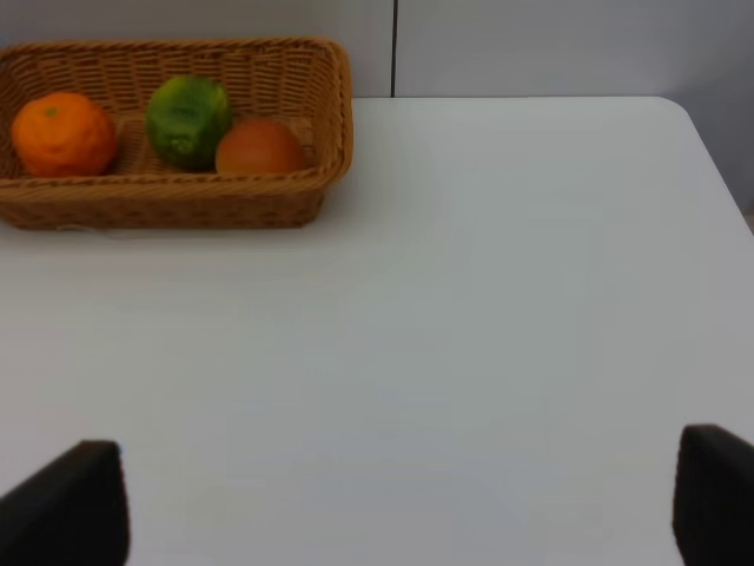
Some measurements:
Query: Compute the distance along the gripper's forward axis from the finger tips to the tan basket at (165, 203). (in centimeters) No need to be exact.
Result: Approximately 40 cm.
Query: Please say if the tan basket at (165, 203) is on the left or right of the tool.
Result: Left.
